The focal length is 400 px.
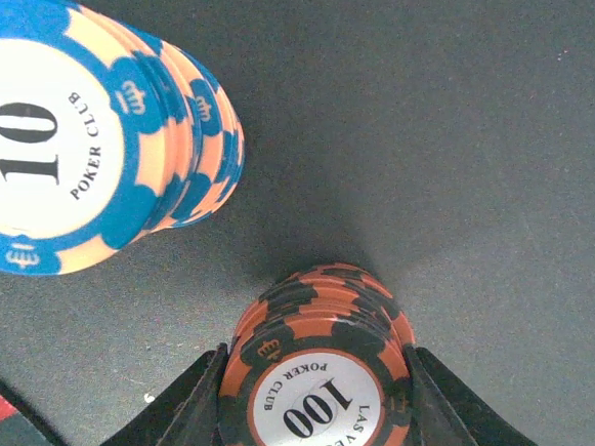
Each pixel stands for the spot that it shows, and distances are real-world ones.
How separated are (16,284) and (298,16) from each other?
10.6 centimetres

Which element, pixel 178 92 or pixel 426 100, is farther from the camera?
pixel 426 100

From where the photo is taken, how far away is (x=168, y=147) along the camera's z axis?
60 millimetres

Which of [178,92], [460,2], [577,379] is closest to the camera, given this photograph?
[178,92]

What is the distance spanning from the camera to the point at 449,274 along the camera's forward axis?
0.120 m

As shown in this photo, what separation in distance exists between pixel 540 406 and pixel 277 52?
0.456 ft

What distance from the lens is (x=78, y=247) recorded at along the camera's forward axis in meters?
0.061

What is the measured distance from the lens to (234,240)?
11.4cm

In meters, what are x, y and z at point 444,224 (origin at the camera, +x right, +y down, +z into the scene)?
(0.044, 0.000, 0.117)

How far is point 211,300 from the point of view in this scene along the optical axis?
0.116 m

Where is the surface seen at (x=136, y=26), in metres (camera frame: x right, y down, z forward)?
(-0.041, -0.050, 0.103)

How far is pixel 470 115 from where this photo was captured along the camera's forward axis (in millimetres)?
113

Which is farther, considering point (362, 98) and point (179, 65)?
point (362, 98)

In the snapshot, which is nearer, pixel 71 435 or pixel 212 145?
pixel 212 145

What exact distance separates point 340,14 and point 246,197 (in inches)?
2.15

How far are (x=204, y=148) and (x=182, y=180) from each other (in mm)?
13

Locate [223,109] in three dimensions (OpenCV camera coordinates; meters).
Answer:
(-0.015, -0.023, 0.083)

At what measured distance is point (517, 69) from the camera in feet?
0.365

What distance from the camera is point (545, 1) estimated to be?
0.357ft

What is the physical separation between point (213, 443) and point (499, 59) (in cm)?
11.7

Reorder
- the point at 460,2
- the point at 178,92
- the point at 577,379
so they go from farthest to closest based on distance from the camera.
1. the point at 577,379
2. the point at 460,2
3. the point at 178,92

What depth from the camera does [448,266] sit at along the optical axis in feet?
0.393

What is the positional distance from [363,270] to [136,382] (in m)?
0.075
